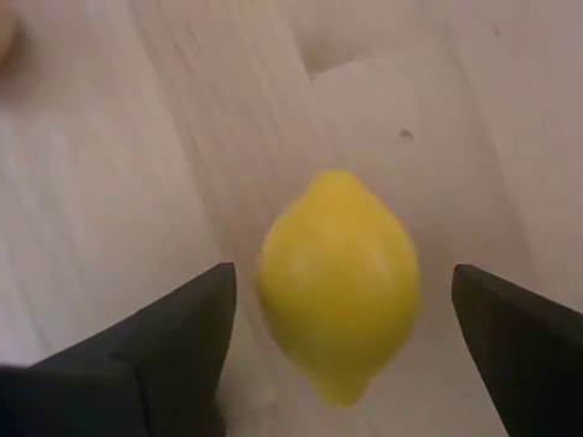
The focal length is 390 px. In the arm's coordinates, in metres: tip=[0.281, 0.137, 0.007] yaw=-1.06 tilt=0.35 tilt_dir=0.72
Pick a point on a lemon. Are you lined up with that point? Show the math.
Lemon: pixel (339, 296)
Where the gripper would land: (353, 282)
Offset right in the picture ≈ -0.004 m
Offset up in the picture ≈ 0.000 m
Picture right, in the arm's axes = (cos(yaw), sin(yaw)) = (cos(-1.06), sin(-1.06)) = (0.489, -0.872)
Picture up, in the arm's axes = (-sin(yaw), cos(yaw)) = (0.872, 0.489)
Move = offset right × picture right + offset up × picture up = -0.004 × (0.489, -0.872) + 0.000 × (0.872, 0.489) = (-0.002, 0.003) m
Target = tip + move = (0.281, 0.137) + (-0.002, 0.003) = (0.279, 0.140) m
Length of the move = √((-0.002)² + 0.003²) = 0.004 m
Lined up (within 0.02 m)? 0.004 < 0.02, so yes
